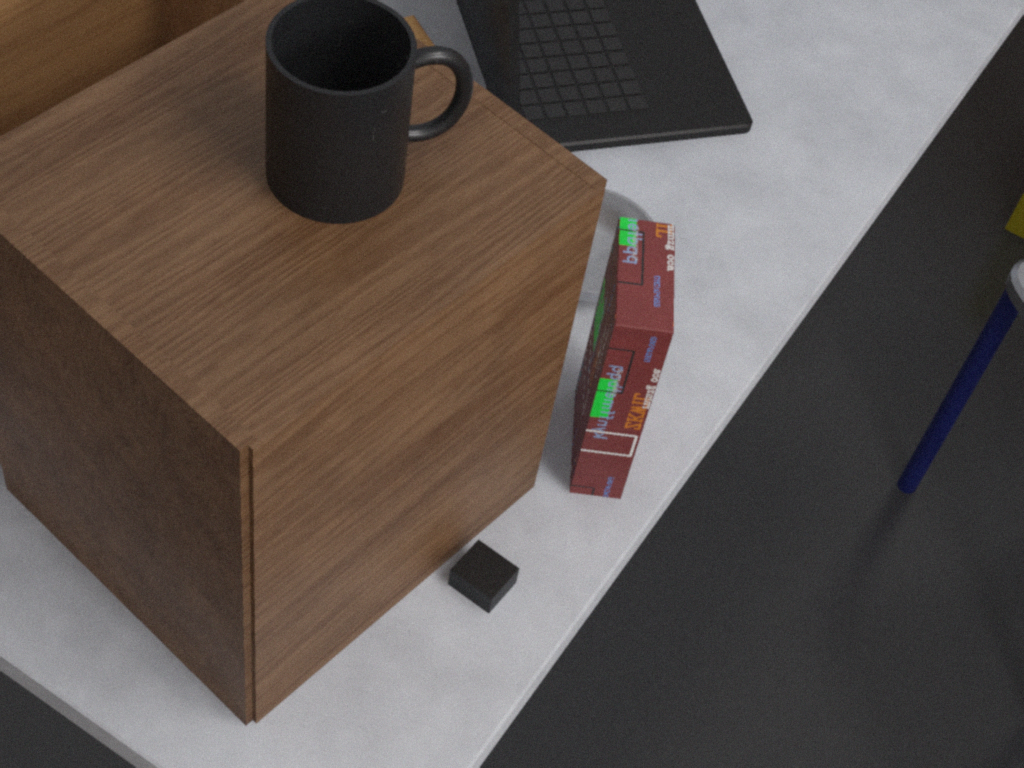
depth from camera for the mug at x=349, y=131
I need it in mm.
846 mm

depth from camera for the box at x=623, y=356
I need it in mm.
1063 mm

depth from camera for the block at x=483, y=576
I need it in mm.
1119 mm

